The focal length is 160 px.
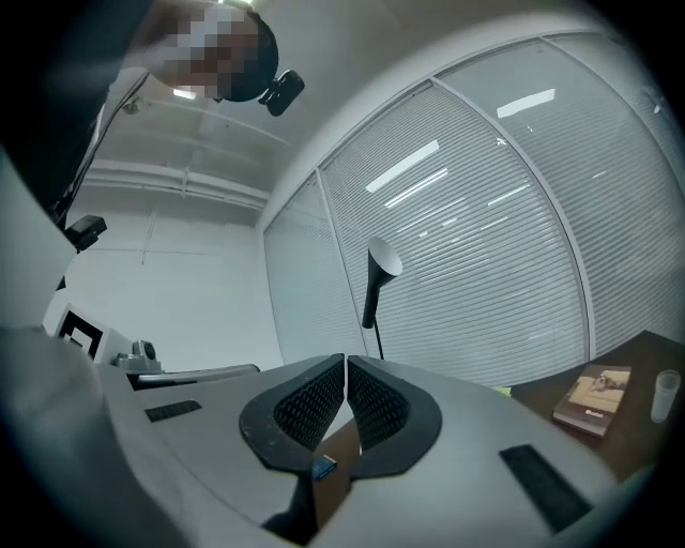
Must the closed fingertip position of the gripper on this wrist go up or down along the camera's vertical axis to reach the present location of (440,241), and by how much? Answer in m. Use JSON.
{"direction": "up", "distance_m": 0.202}

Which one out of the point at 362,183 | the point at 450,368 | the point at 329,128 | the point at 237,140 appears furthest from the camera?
the point at 237,140

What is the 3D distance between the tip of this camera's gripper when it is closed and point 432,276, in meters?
0.68

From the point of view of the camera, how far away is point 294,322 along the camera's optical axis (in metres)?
1.32

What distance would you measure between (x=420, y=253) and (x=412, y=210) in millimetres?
216

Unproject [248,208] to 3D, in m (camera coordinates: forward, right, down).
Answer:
(1.923, -1.294, -0.916)

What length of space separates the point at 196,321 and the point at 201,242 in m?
0.84

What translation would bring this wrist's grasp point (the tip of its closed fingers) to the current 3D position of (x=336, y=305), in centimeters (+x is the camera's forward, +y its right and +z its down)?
(91.4, -4.1, 14.0)

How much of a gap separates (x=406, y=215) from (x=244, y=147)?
2.28 meters

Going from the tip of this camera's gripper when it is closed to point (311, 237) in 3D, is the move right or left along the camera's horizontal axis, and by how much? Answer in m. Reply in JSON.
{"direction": "left", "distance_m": 0.235}

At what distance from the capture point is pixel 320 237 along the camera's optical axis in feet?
3.70

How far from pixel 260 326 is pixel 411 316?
55.84 inches

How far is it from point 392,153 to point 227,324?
6.148 ft

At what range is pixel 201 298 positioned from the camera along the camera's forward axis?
1232mm

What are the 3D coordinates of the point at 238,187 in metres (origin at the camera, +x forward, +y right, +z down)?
(1.450, -1.152, -0.955)

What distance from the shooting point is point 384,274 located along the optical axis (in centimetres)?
46.7

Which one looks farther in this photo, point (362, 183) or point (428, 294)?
point (362, 183)

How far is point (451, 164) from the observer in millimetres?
583

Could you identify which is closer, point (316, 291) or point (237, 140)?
point (316, 291)

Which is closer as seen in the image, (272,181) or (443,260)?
(443,260)

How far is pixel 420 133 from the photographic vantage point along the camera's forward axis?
0.66 m

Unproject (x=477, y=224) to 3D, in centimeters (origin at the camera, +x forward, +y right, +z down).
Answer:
(53.3, 54.5, -20.9)

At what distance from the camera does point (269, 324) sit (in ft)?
5.03

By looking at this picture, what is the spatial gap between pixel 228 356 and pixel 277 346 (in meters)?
0.48

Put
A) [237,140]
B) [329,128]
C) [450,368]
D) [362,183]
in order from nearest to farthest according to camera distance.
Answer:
[450,368]
[362,183]
[329,128]
[237,140]

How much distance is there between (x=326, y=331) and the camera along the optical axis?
1074 mm

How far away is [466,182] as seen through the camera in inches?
21.63
